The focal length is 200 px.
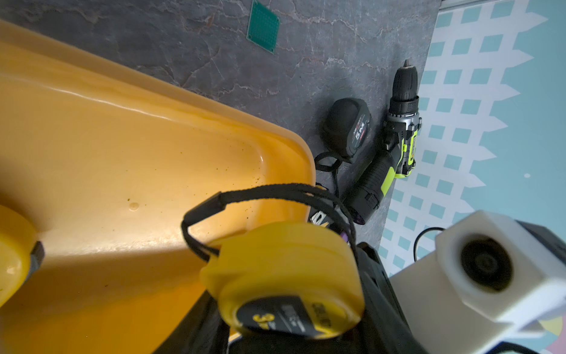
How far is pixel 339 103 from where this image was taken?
251 millimetres

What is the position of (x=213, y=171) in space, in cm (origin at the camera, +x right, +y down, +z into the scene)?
(-6.3, -0.4, 18.6)

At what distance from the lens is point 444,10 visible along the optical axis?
0.467 m

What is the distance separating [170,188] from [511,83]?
0.628m

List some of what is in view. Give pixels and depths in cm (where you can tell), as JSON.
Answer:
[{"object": "yellow tape measure", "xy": [280, 272]}, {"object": "black tape measure", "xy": [349, 129], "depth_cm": 23.6}]

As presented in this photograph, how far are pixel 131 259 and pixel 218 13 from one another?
191 mm

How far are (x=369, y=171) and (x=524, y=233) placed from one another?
255 millimetres

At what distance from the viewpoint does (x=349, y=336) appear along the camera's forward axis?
0.061 metres

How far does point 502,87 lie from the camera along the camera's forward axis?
406mm

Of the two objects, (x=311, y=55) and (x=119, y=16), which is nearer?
(x=119, y=16)

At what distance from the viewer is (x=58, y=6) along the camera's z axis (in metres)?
0.107

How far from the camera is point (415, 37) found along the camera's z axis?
1.228 feet

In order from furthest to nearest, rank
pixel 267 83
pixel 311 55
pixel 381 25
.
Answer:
pixel 381 25 → pixel 311 55 → pixel 267 83

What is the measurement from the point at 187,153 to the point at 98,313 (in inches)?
4.92

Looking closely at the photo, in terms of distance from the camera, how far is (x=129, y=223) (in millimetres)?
155

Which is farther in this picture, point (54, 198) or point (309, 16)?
point (309, 16)

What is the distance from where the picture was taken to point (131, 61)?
0.429ft

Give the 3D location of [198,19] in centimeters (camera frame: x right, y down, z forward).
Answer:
(-6.1, -10.7, 14.7)
